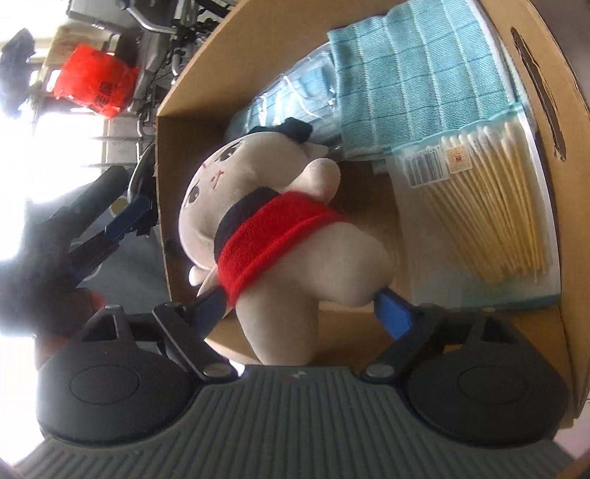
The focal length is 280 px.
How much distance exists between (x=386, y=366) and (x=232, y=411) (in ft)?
0.131

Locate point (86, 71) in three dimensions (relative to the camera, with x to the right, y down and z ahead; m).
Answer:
(-0.830, -0.626, 0.701)

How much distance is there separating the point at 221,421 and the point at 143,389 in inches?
0.81

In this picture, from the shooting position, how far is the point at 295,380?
0.060 metres

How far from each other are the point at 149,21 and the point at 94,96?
0.448 metres

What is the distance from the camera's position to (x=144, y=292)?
128.1 cm

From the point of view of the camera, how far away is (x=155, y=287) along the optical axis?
1333 millimetres

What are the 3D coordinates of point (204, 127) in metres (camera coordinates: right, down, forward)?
(-0.125, -0.138, 0.337)

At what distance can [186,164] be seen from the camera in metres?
0.323

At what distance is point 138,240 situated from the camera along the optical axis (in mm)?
1314

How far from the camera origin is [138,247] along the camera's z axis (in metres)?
1.307

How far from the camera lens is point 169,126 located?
31.2 centimetres

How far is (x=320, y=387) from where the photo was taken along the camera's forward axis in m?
0.058

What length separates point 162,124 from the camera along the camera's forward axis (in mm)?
306

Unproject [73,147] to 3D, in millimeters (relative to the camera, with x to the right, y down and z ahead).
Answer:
(-1257, -468, 1106)

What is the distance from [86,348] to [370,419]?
0.077 meters

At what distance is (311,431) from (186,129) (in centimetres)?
36.0
